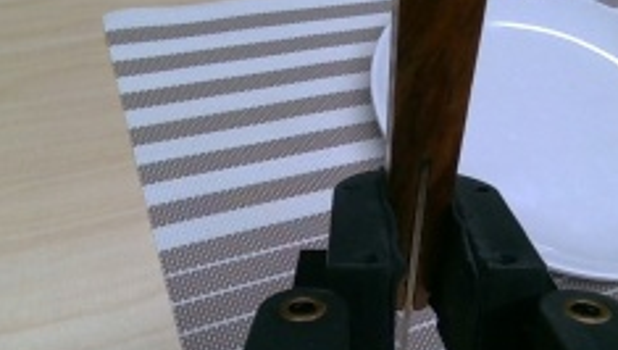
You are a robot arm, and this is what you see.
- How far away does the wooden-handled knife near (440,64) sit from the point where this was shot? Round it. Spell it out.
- Seven centimetres
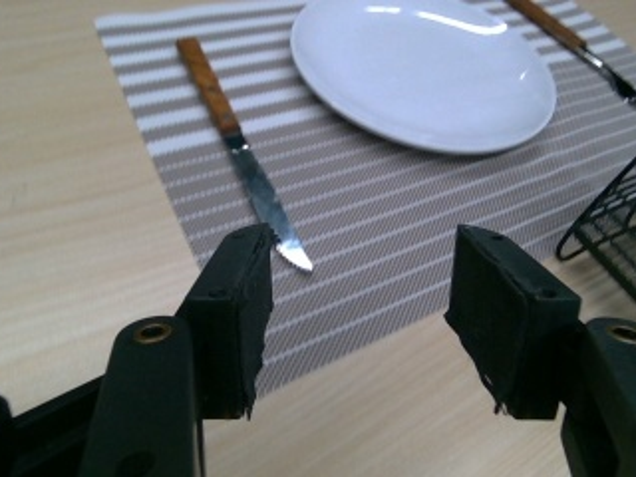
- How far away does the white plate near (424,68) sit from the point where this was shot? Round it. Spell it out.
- Thirty-three centimetres
